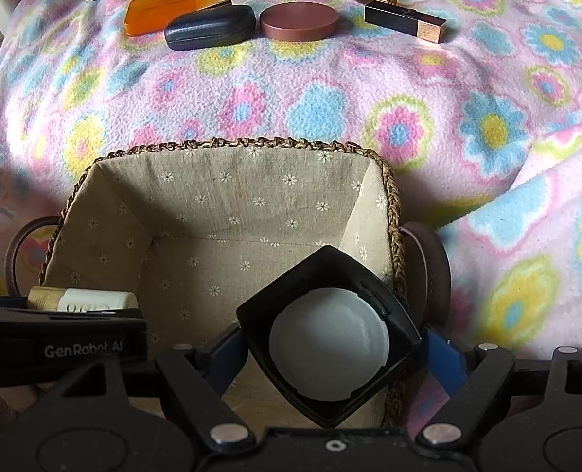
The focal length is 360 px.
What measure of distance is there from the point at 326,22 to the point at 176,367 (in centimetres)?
30.4

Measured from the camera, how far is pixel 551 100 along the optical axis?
0.227 metres

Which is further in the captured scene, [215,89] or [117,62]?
[117,62]

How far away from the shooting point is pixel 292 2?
1.021 feet

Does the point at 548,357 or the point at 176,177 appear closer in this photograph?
the point at 548,357

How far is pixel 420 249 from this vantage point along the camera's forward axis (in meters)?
0.167

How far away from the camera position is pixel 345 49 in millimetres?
267

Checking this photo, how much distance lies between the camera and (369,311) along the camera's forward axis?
5.53 inches

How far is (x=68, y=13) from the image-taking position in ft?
1.250

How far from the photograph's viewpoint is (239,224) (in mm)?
290

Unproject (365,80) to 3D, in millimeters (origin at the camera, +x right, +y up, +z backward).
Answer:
(54, 117, -252)

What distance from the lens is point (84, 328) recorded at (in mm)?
102

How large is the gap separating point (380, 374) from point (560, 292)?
75mm

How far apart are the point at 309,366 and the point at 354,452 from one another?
3.08 inches

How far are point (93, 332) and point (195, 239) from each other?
0.677ft

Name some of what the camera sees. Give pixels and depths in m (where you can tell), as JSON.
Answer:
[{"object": "tube", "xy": [85, 301]}, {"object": "orange box", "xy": [158, 15], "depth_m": 0.326}, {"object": "dark glasses case", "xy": [209, 27]}, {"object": "flowered fleece blanket", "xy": [426, 90], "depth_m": 0.233}, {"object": "brown round tin", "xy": [299, 21], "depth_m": 0.285}]

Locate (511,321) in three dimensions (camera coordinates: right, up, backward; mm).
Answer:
(89, -36, -126)

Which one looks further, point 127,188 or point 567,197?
point 127,188
